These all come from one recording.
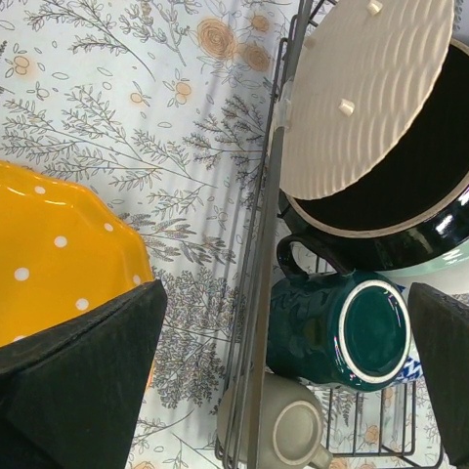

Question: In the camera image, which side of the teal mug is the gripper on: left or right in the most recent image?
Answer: left

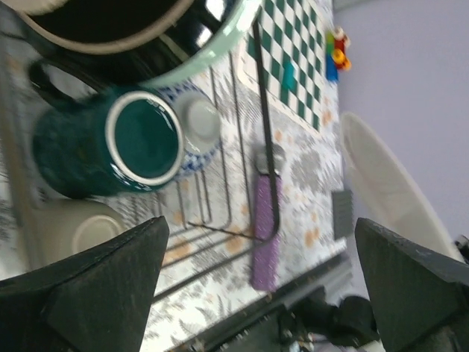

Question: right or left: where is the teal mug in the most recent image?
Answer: left

